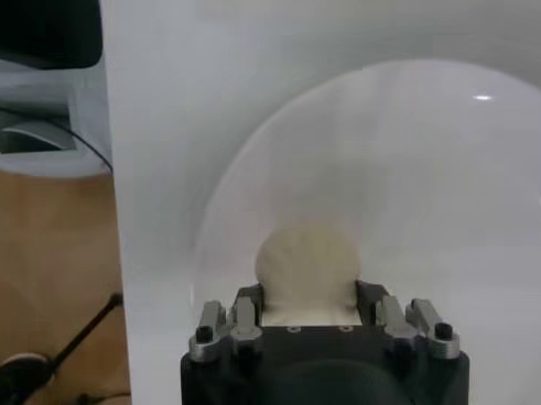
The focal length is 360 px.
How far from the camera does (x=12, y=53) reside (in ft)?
2.253

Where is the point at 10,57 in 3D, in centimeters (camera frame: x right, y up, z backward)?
(-48.5, 27.0, -71.2)

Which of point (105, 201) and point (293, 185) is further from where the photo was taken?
point (105, 201)

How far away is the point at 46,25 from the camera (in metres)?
0.705

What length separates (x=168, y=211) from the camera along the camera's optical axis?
10.81 inches

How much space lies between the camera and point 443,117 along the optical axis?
241 mm

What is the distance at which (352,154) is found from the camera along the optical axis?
25.0 cm

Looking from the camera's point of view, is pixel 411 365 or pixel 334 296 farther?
pixel 334 296

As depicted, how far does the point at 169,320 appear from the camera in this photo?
0.911 ft

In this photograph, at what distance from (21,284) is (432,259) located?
1163 millimetres

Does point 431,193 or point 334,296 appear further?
point 431,193

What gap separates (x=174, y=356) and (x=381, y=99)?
240 mm

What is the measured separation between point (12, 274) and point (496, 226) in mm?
1217

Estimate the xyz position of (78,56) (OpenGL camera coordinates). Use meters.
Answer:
(-0.385, 0.294, -0.759)

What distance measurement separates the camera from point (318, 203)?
10.13 inches

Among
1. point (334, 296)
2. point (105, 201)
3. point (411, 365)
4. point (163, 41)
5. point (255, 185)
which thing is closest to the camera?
point (411, 365)

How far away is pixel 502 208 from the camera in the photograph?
25.0 cm

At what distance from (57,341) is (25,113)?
0.638 m

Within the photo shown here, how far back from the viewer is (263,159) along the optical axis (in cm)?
24.4

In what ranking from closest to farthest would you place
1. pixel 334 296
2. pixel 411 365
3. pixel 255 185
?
pixel 411 365 → pixel 334 296 → pixel 255 185

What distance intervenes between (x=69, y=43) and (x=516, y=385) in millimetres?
884

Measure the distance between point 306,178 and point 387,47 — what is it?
11.3 cm

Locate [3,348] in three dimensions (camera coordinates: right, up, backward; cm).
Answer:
(-76.2, -41.9, -107.7)
